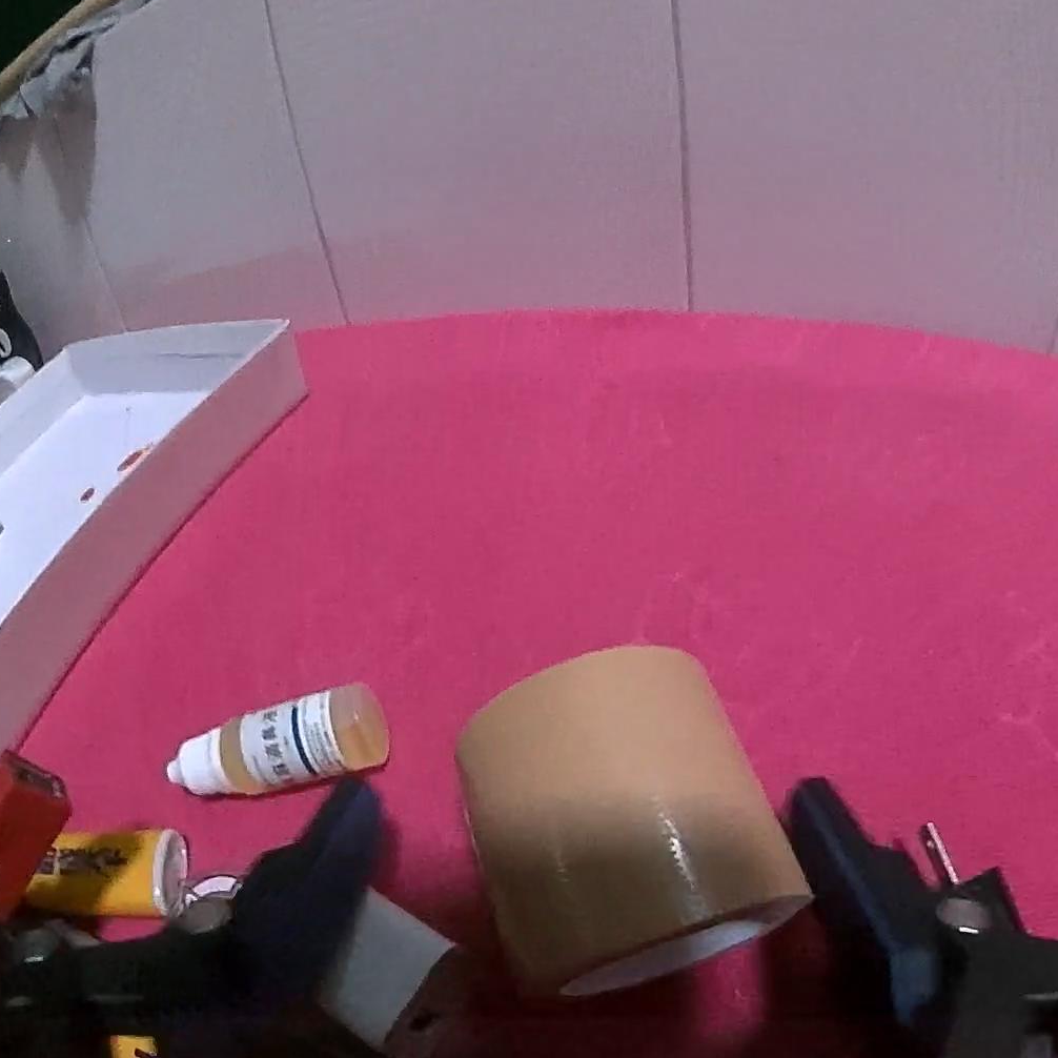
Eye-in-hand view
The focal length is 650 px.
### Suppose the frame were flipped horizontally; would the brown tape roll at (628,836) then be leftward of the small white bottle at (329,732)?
Yes.

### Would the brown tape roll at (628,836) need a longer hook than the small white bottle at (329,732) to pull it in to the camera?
No.

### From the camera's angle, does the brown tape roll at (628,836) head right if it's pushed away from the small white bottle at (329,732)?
Yes.

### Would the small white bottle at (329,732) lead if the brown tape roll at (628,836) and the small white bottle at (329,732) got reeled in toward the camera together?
No.

